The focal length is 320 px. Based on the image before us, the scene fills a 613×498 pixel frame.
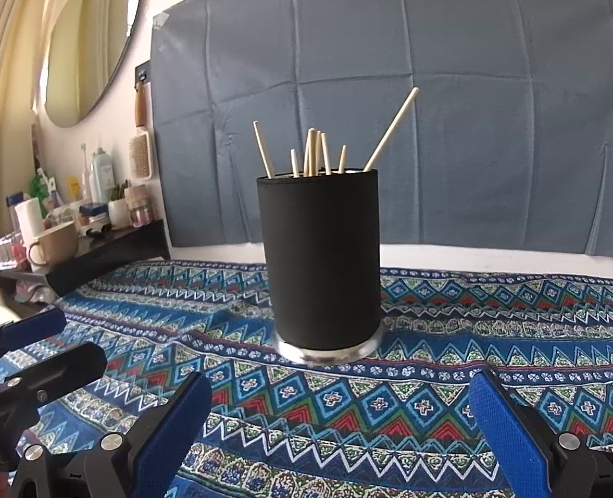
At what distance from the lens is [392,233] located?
56.3 cm

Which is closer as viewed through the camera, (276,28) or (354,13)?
(354,13)

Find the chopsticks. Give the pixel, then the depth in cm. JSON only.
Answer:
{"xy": [316, 154], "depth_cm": 32.8}

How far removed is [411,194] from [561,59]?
40.0cm

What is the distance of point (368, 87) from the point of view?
49.9 centimetres

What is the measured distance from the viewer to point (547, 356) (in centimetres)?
23.0

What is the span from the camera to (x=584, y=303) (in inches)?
11.30

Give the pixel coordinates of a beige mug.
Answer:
(53,245)

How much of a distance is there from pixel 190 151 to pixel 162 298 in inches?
14.23

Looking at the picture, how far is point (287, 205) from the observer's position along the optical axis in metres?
0.250

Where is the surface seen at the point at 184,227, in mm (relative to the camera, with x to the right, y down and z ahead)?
(-294, -55, 734)

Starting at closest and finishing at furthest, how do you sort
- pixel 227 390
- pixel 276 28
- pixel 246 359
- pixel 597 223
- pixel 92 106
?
pixel 227 390 < pixel 246 359 < pixel 597 223 < pixel 276 28 < pixel 92 106

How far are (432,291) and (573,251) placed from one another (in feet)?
1.106

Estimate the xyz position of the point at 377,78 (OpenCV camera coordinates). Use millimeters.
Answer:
(114, -298, 489)

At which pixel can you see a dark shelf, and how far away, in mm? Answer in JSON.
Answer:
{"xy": [92, 250], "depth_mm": 560}

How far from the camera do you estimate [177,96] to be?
634 millimetres

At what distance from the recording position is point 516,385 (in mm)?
205

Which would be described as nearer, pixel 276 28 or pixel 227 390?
pixel 227 390

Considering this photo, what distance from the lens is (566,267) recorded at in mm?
453

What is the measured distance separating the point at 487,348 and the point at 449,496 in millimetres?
168
